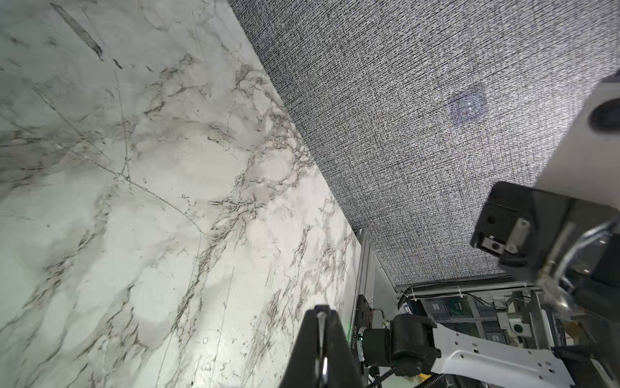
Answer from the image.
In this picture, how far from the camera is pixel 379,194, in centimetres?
61.6
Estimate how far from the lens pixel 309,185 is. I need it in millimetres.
479
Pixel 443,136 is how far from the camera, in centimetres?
49.5
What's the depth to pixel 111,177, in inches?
7.6
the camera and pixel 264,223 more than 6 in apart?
yes
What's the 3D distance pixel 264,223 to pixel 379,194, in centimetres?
38.4
